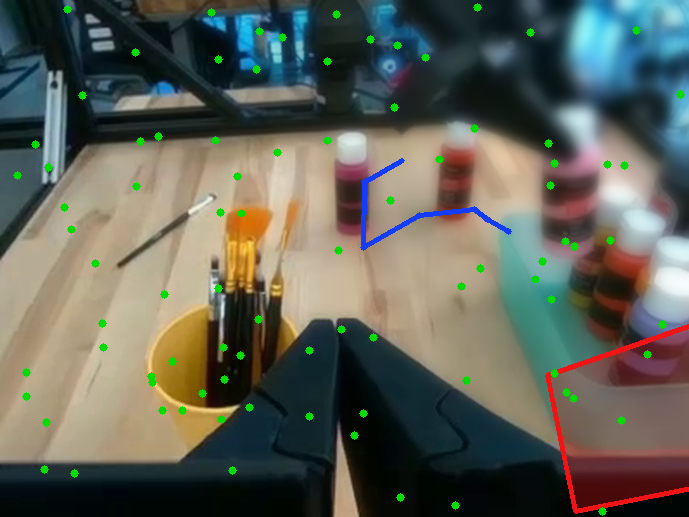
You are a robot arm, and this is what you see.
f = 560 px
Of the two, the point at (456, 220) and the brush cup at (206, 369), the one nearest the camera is the brush cup at (206, 369).
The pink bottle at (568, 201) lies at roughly 37.1 centimeters from the camera.
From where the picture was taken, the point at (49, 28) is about 65.8 centimeters away.
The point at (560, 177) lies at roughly 36.5 centimeters from the camera.
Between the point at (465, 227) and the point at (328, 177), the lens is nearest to the point at (465, 227).
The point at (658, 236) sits 38.6 centimeters from the camera.
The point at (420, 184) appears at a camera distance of 64.5 centimeters.
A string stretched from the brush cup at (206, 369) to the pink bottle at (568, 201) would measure 25.2 centimeters.
